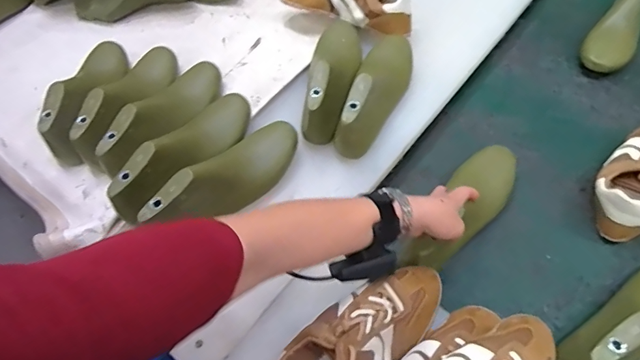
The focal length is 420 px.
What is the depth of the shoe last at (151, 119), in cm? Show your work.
Opposite edges: (97, 158), (218, 68)
Physical span ≈ 23.2 cm
Span in the image = √((218 − 97)² + (158 − 68)²) = 151 px
Depth = focal length × physical span ÷ span in the image = 420 × 23.2 ÷ 151 = 64.5 cm
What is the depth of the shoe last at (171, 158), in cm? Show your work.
Opposite edges: (112, 205), (245, 99)
Physical span ≈ 24.4 cm
Span in the image = √((245 − 112)² + (205 − 99)²) = 170 px
Depth = focal length × physical span ÷ span in the image = 420 × 24.4 ÷ 170 = 60.3 cm
